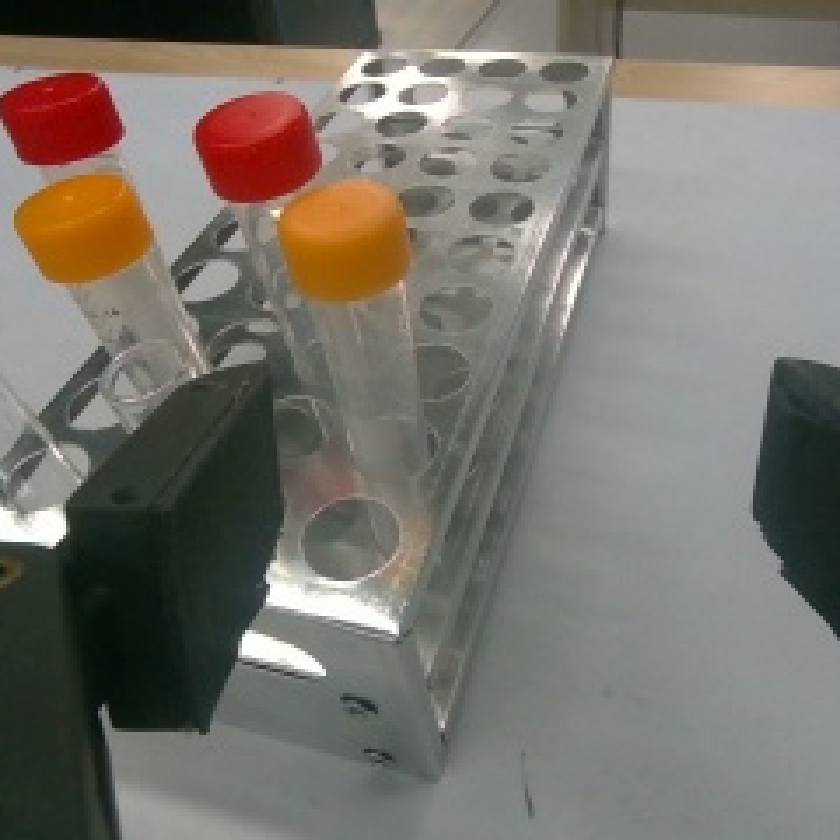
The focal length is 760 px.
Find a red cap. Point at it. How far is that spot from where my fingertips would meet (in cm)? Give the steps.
Where the fingertips would meet: pixel (524, 463), depth: about 11.2 cm
Red cap: pixel (250, 134), depth: about 13.1 cm
Forward = object depth - fingertip depth = 13.1 - 11.2 = 1.9 cm
Right of the fingertips: about -4.6 cm
Down from the fingertips: about -5.6 cm
Straight-line distance = sqrt(forward^2 + right^2 + down^2) = sqrt(1.9^2 + (-4.6)^2 + (-5.6)^2) = 7.5 cm
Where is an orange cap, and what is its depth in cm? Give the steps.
Position in the image: (82, 222)
Edge pixels: (33, 253), (136, 201)
Size in the image = sqrt((136 - 33)^2 + (253 - 201)^2) = 115 px
Physical size: about 1.9 cm
Distance from the camera = focal length * physical size / size in the image = 760 * 1.9 / 115 = 12.6 cm
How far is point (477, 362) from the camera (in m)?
0.176
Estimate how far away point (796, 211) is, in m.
0.340
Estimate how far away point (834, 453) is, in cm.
8.3
